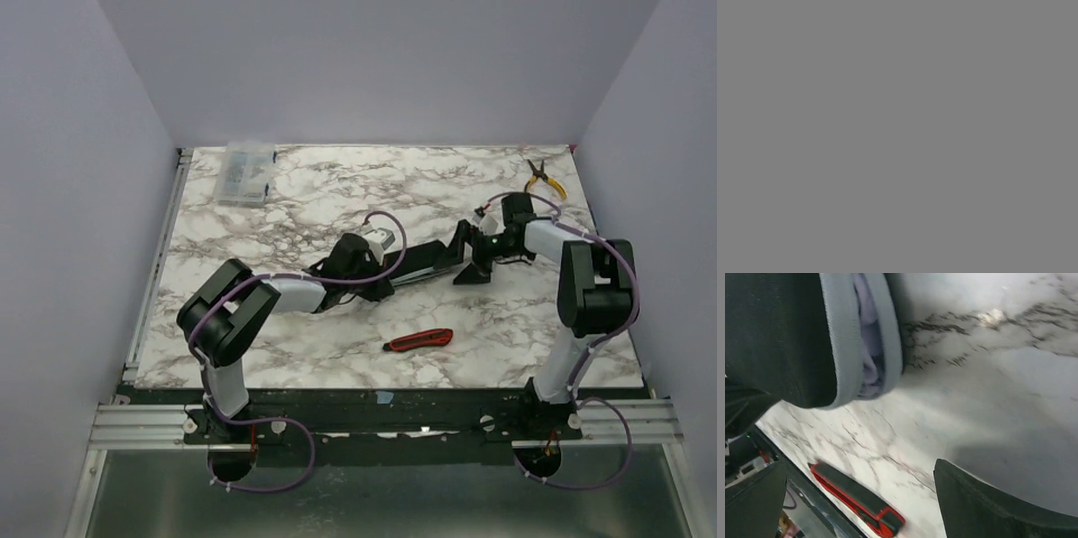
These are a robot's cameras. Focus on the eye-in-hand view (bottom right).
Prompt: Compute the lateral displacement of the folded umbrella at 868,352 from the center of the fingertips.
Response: right 0.5 centimetres

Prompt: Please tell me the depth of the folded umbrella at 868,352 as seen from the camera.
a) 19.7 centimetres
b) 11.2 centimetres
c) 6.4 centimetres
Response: b)

